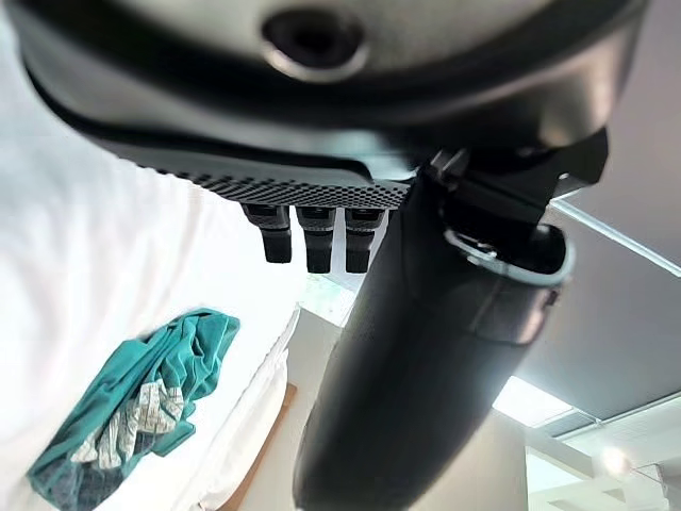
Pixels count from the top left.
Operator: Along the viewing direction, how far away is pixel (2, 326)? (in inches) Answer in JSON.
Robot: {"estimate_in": 8.1}
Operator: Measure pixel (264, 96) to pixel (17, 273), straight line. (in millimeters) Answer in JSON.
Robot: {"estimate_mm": 267}
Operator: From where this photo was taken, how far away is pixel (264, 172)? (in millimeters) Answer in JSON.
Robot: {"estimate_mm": 67}
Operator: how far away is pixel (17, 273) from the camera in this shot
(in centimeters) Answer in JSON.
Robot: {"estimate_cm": 21.0}
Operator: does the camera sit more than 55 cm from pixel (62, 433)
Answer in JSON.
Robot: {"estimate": false}
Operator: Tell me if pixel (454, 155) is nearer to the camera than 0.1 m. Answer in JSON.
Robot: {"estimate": true}
